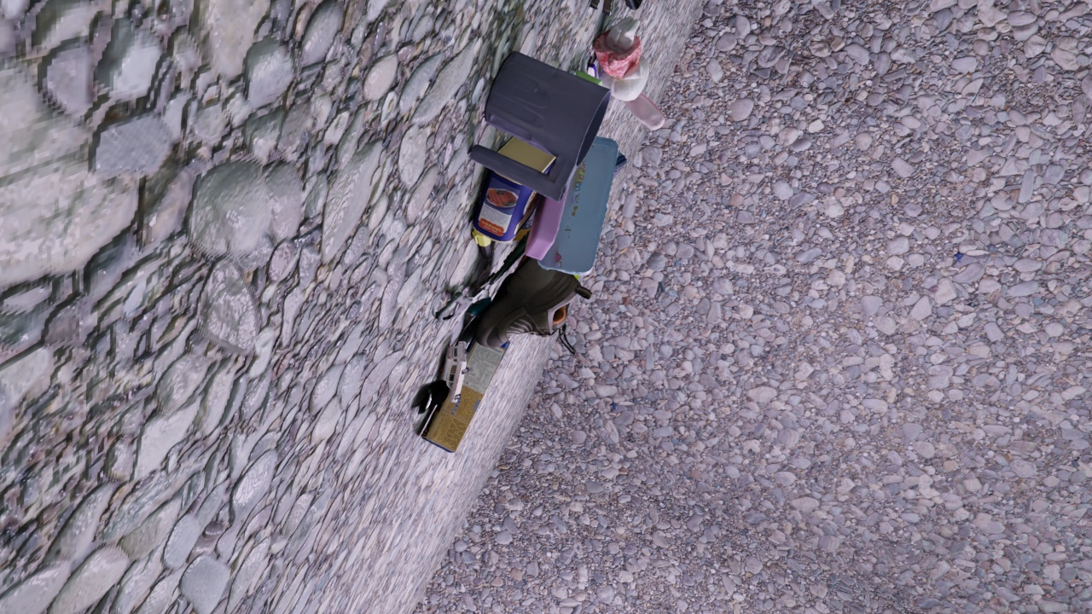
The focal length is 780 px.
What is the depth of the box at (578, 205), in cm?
99.9
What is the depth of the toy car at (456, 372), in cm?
118.2
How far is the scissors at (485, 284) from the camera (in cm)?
104.5
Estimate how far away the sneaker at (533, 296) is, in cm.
117.1
